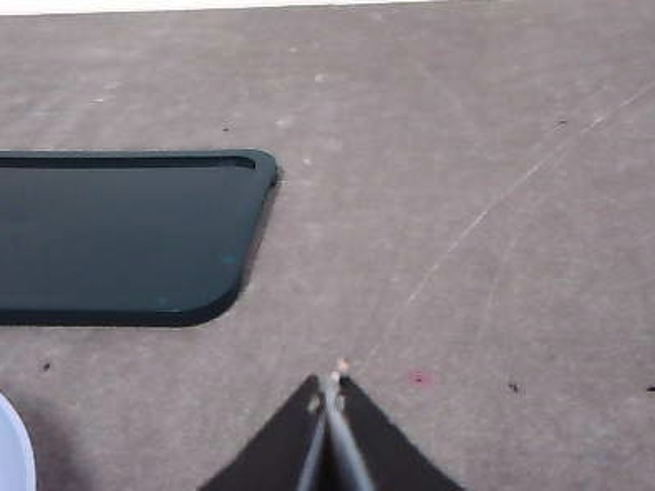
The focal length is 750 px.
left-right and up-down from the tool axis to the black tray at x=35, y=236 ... Left: 16 centimeters; down: 7 centimeters.
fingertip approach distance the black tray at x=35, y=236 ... 28 centimeters.
